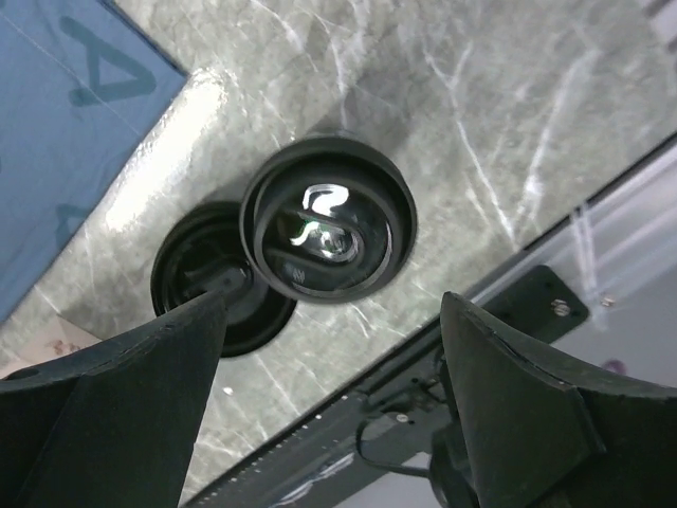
So how far away from us is the coffee at [329, 227] in this picture in cm?
approx. 19.2cm
need distance the spot at pixel [340, 98] to the lid at [213, 277]
Give it in cm.
approx. 14.0cm
Tell me the distance between the coffee at [329, 227] and the spot at pixel [22, 120]. Give it in cm.
approx. 22.9cm
Please report the distance between the lens and the lid at [213, 277]. Give it in cm.
approx. 26.1cm
